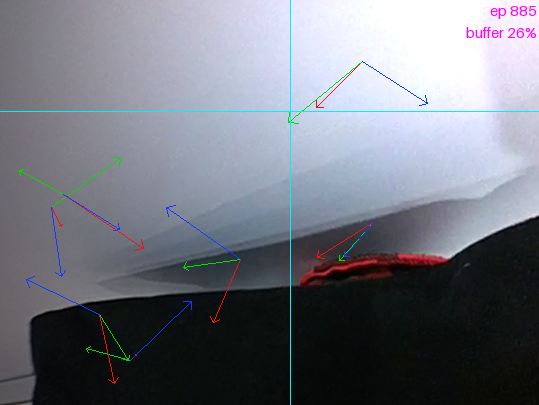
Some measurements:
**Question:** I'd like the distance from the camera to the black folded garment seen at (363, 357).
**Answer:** 5.1 inches.

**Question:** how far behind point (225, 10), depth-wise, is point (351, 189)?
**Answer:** 2.4 inches.

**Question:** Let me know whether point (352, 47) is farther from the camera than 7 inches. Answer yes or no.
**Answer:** No.

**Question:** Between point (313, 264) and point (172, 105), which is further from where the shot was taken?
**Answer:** Point (313, 264).

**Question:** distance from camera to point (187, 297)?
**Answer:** 6.4 inches.

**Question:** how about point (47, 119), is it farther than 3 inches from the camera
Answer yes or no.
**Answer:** Yes.

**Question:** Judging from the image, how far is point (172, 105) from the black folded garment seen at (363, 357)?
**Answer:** 3.5 inches.

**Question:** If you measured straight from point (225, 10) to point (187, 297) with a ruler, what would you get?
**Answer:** 3.9 inches.

